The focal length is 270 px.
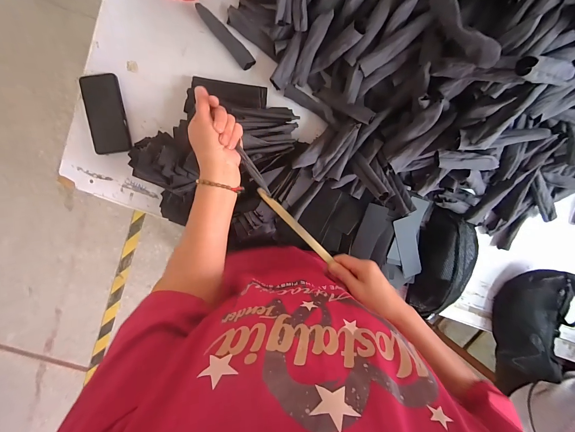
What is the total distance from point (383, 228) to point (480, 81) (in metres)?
0.318

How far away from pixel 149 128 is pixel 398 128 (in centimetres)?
55.1

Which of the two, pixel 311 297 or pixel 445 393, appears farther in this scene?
pixel 311 297

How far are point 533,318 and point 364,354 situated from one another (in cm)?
73.6

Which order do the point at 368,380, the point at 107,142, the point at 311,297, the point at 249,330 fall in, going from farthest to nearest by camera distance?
the point at 107,142 > the point at 311,297 > the point at 249,330 > the point at 368,380

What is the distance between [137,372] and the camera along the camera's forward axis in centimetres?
24.9

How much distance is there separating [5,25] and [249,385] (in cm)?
190.0

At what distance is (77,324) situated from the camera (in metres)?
1.462

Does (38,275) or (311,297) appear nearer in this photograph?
(311,297)

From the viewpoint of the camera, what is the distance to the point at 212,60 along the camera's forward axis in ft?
1.985

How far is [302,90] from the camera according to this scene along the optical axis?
0.613 meters

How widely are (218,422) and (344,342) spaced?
0.136 meters

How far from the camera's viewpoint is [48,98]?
4.586ft

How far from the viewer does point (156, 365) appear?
0.257 metres

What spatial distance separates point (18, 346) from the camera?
1545 mm

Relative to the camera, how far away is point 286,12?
0.530 metres

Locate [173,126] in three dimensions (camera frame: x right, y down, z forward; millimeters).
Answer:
(-261, -203, 618)

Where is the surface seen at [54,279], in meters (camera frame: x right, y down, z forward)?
(-1.320, 0.361, 1.539)

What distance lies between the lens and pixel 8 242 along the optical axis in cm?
147.1

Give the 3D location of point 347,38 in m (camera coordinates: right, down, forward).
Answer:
(0.110, -0.327, 0.500)

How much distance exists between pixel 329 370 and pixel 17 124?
194.9cm

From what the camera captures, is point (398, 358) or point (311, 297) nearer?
point (398, 358)

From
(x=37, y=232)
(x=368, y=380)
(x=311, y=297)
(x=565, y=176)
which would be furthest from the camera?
(x=37, y=232)
